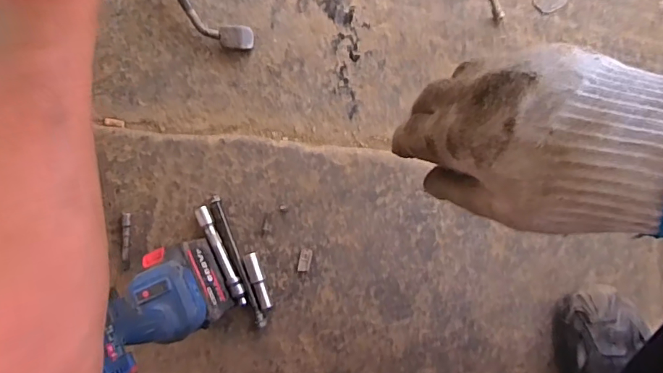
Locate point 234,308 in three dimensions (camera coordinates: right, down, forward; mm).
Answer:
(-137, 174, 648)

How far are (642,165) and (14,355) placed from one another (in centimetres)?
32.3

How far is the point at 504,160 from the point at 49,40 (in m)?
0.26

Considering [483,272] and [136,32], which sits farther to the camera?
[136,32]

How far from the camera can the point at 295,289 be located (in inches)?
25.08

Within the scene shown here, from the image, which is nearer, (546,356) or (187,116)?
(546,356)

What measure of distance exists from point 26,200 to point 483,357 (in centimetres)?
56.0

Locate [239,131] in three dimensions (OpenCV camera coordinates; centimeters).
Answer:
(-13.7, -8.2, 67.8)

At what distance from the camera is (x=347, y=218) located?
63.3 centimetres

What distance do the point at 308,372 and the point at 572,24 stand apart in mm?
594

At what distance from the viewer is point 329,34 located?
65.8 cm

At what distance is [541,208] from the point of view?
0.717 ft

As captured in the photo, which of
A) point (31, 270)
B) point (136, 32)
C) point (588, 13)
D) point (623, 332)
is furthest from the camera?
point (136, 32)

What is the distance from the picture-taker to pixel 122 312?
442mm

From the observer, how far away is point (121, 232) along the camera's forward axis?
66.0cm

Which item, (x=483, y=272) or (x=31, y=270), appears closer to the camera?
(x=31, y=270)

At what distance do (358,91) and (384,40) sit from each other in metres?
0.08

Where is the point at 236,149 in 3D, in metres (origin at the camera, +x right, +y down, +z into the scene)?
(-0.137, -0.054, 0.655)

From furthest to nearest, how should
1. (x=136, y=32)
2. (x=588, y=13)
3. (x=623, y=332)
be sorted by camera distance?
(x=136, y=32) → (x=588, y=13) → (x=623, y=332)

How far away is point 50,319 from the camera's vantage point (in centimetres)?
26.2

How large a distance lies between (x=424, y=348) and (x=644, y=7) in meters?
0.54

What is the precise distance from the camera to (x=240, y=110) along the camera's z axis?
67.8 centimetres

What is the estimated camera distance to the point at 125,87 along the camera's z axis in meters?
0.70
